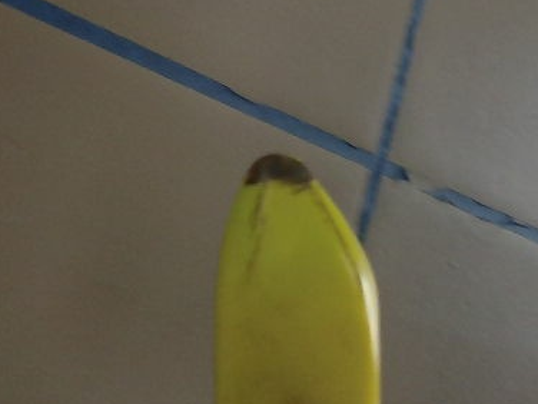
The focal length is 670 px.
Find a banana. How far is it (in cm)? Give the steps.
Position in the image: (296, 295)
Endpoints: (216, 300), (377, 300)
Apparent span = 377 − 216 = 161 px
Physical span ≈ 3.0 cm
Distance = focal length × physical span ÷ apparent span = 670 × 3.0 ÷ 161 = 12.5 cm
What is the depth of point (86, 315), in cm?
31.6
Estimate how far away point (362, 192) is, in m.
0.401
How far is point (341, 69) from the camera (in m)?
0.399
